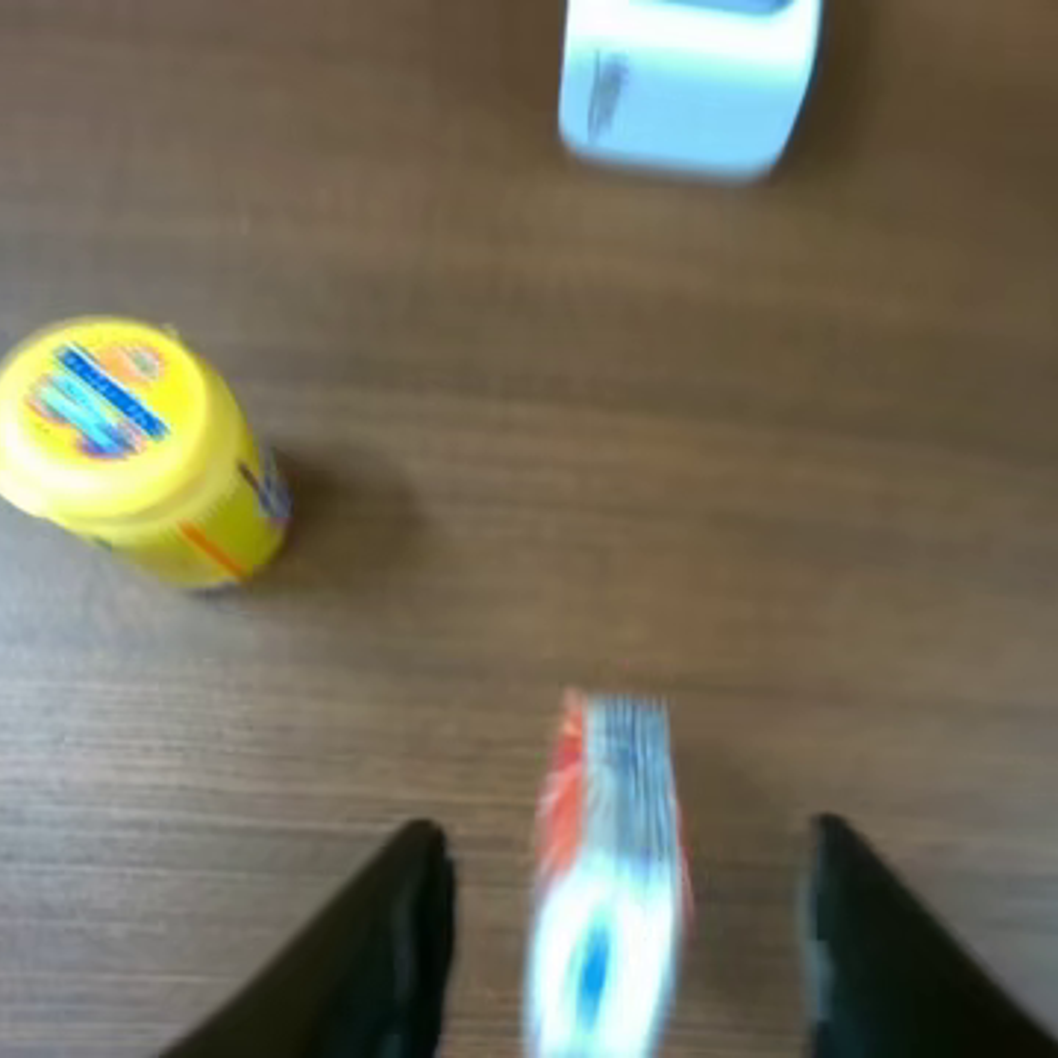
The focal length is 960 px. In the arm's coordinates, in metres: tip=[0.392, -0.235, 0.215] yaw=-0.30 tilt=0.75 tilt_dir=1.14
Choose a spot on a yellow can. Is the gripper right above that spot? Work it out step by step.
Yellow can: pixel (130, 456)
Going straight down, the gripper lands at: (536, 824)
Gap right in the image ≈ -0.105 m
Gap up in the image ≈ 0.086 m
Image right, in the arm's axes = (cos(yaw), sin(yaw)) = (cos(-0.30), sin(-0.30)) = (0.955, -0.296)
Image up, in the arm's axes = (-sin(yaw), cos(yaw)) = (0.296, 0.955)
Move = gap right × image right + gap up × image up = -0.105 × (0.955, -0.296) + 0.086 × (0.296, 0.955) = (-0.075, 0.113) m
Goal = tip + move = (0.392, -0.235) + (-0.075, 0.113) = (0.317, -0.122) m
Distance to move = √((-0.075)² + 0.113²) = 0.136 m
Lined up (within 0.02 m)? 0.136 ≥ 0.02, so no
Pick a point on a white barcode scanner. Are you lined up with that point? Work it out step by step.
White barcode scanner: pixel (683, 69)
Going straight down, the gripper lands at: (536, 824)
Gap right in the image ≈ 0.038 m
Gap up in the image ≈ 0.256 m
Image right, in the arm's axes = (cos(yaw), sin(yaw)) = (cos(-0.30), sin(-0.30)) = (0.955, -0.296)
Image up, in the arm's axes = (-sin(yaw), cos(yaw)) = (0.296, 0.955)
Move = gap right × image right + gap up × image up = 0.038 × (0.955, -0.296) + 0.256 × (0.296, 0.955) = (0.112, 0.233) m
Goal = tip + move = (0.392, -0.235) + (0.112, 0.233) = (0.504, -0.002) m
Distance to move = √(0.112² + 0.233²) = 0.259 m
Lined up (within 0.02 m)? 0.259 ≥ 0.02, so no
